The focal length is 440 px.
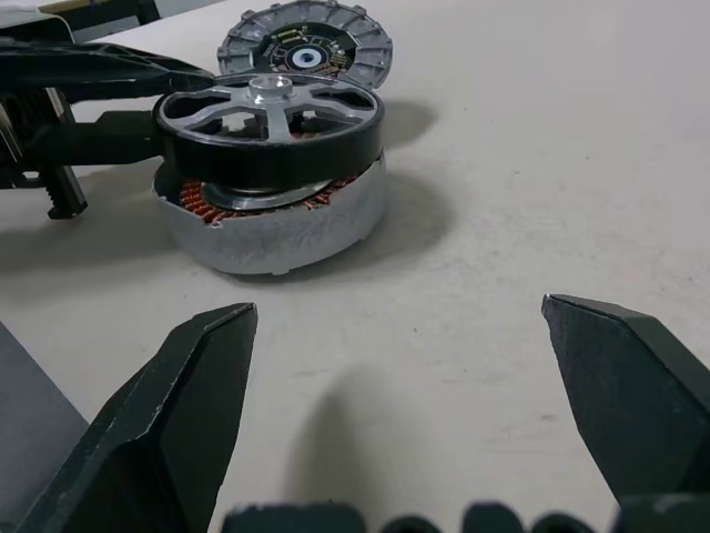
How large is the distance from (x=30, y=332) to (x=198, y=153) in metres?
0.090

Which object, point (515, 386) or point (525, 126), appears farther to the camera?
point (525, 126)

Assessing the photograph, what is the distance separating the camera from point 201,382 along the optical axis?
0.071 m

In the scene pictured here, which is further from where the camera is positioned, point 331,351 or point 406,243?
point 406,243

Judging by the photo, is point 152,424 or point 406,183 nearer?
point 152,424

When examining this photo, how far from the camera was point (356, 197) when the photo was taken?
0.155m

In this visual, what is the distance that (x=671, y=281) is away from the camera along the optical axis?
136mm

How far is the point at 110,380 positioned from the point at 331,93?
0.445 ft

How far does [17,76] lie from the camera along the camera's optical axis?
0.507 ft

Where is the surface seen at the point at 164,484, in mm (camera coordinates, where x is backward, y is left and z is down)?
(-60, 26, 31)

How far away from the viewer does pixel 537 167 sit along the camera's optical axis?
0.639ft

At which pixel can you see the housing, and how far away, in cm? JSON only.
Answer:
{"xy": [279, 228], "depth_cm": 14.5}

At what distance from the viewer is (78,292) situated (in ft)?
0.554

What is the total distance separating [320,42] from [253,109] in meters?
0.097

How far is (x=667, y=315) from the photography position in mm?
127

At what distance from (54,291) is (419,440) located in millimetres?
153

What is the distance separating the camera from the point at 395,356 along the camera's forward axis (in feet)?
0.426

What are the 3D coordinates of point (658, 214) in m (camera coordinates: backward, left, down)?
(-0.160, -0.115, -0.019)
